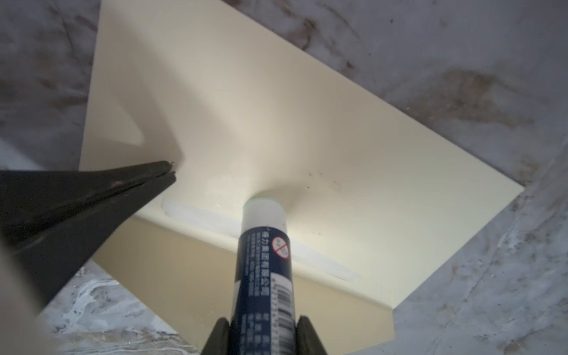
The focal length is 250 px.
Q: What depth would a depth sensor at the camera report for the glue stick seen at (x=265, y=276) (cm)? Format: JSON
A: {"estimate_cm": 9.3}
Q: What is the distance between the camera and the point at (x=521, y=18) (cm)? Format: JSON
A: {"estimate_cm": 11.2}
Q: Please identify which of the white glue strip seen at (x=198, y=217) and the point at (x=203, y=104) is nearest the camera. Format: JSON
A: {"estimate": "point at (x=203, y=104)"}
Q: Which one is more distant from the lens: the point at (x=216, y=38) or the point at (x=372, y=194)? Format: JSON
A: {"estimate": "point at (x=372, y=194)"}
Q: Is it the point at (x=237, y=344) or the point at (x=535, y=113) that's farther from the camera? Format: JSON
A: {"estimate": "point at (x=535, y=113)"}
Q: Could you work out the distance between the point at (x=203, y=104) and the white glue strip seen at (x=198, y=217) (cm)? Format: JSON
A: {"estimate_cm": 6.0}
